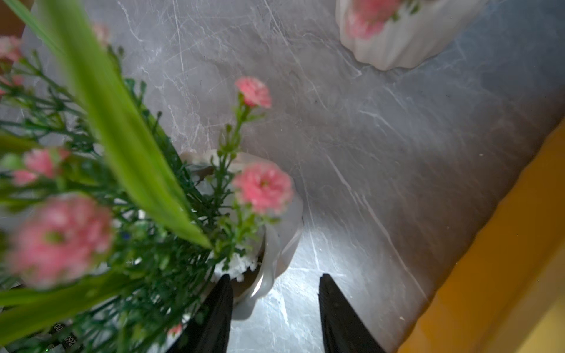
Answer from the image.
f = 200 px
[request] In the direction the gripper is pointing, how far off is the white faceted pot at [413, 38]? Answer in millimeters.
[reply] 81
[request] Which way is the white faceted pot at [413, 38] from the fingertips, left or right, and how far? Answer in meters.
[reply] 0.083 right
